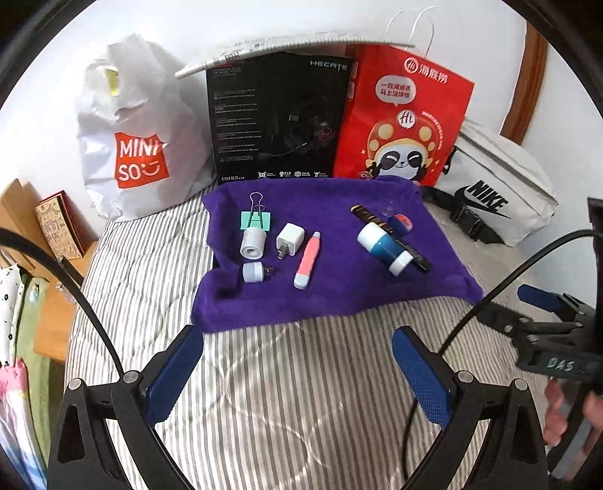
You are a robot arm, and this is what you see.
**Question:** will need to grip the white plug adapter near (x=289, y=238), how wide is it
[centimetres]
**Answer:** The white plug adapter near (x=289, y=238): about 3.0 cm.

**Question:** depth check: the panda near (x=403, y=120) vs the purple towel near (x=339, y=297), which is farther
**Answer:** I think the panda.

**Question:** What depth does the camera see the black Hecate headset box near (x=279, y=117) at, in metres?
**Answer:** I'd estimate 0.300 m.

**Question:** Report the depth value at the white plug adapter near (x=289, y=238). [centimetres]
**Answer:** Estimated at 28.4 cm.

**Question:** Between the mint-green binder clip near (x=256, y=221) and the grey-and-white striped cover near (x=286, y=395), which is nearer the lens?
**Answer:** The grey-and-white striped cover is closest.

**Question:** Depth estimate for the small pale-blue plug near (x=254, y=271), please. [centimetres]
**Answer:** It's about 25.9 cm away.

